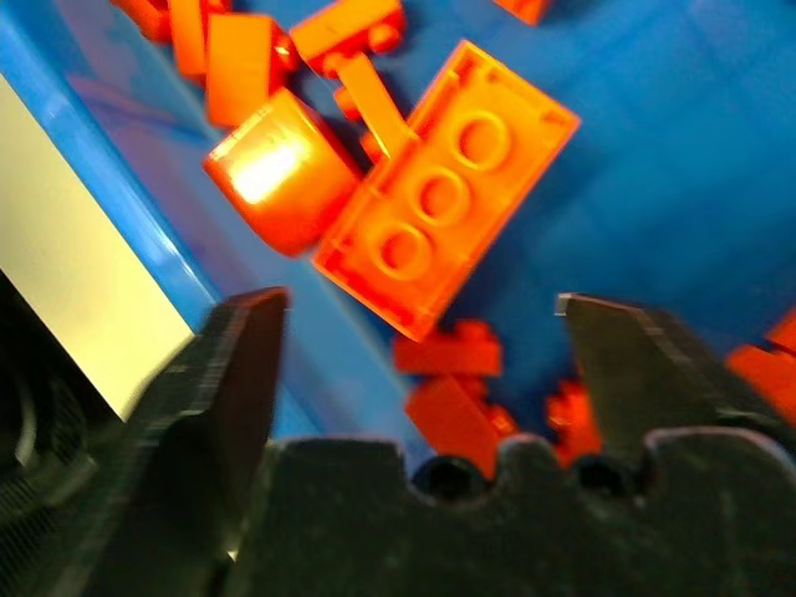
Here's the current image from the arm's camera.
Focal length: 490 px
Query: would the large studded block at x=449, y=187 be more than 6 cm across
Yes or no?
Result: no
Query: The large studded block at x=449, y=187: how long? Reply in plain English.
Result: I'd put the large studded block at x=449, y=187 at 5.9 cm.
